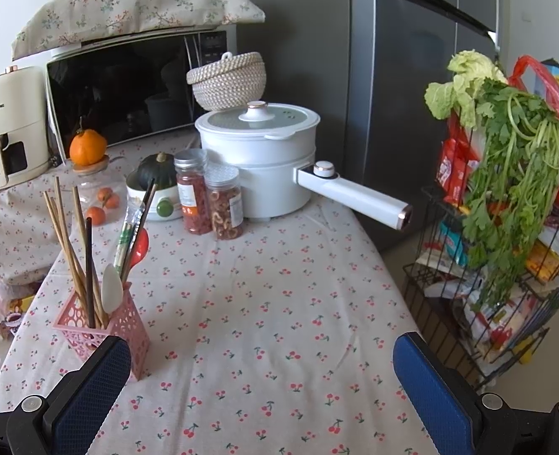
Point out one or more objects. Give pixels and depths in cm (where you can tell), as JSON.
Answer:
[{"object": "squash", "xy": [157, 171], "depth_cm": 58.3}, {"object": "white electric pot", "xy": [263, 157], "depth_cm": 51.9}, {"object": "white spoon", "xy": [112, 287], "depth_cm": 27.3}, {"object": "holder", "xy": [100, 336]}]

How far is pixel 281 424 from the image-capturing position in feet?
0.923

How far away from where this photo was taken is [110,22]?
0.499 metres

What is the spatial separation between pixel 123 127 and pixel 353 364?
699 mm

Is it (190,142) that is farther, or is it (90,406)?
(190,142)

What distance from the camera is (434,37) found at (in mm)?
673

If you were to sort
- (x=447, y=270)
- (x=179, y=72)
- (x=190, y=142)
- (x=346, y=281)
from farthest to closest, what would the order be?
(x=190, y=142)
(x=179, y=72)
(x=447, y=270)
(x=346, y=281)

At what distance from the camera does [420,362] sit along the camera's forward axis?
73mm

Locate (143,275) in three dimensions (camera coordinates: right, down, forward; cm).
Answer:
(-22.3, 7.7, 47.5)

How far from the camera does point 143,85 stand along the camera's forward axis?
0.647 meters

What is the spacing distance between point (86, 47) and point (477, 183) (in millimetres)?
767

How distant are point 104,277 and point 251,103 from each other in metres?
0.435

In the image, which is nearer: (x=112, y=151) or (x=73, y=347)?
(x=73, y=347)

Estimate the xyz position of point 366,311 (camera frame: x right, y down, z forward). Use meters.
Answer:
(0.122, 0.116, 0.418)

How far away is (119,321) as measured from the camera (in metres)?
0.288

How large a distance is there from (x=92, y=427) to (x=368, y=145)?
0.736 meters

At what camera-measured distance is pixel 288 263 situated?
1.658 ft

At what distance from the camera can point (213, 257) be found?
1.697 feet
